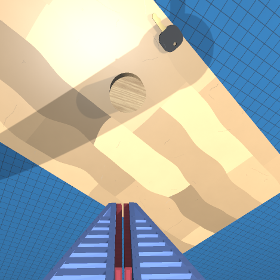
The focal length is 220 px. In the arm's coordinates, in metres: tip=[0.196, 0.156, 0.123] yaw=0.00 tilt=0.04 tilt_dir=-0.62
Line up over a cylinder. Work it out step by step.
Cylinder: pixel (127, 92)
Spot straight below the gripper: (115, 83)
Offset right in the picture ≈ 0.015 m
Offset up in the picture ≈ -0.012 m
Picture right, in the arm's axes = (cos(yaw), sin(yaw)) = (cos(0.00), sin(0.00)) = (1.000, 0.000)
Picture up, in the arm's axes = (-sin(yaw), cos(yaw)) = (0.000, 1.000)
Move = offset right × picture right + offset up × picture up = 0.015 × (1.000, 0.000) + (-0.012) × (0.000, 1.000) = (0.015, -0.012) m
Goal = tip + move = (0.196, 0.156) + (0.015, -0.012) = (0.211, 0.144) m
Length of the move = √(0.015² + (-0.012)²) = 0.019 m
Already lined up (within 0.02 m)? 0.019 < 0.02, so yes
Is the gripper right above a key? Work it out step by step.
Key: pixel (168, 35)
Spot straight below the gripper: (115, 83)
Offset right in the picture ≈ 0.066 m
Offset up in the picture ≈ 0.050 m
Picture right, in the arm's axes = (cos(yaw), sin(yaw)) = (cos(0.00), sin(0.00)) = (1.000, 0.000)
Picture up, in the arm's axes = (-sin(yaw), cos(yaw)) = (0.000, 1.000)
Move = offset right × picture right + offset up × picture up = 0.066 × (1.000, 0.000) + 0.050 × (0.000, 1.000) = (0.066, 0.050) m
Goal = tip + move = (0.196, 0.156) + (0.066, 0.050) = (0.262, 0.206) m
Length of the move = √(0.066² + 0.050²) = 0.083 m
Lined up (within 0.02 m)? 0.083 ≥ 0.02, so no
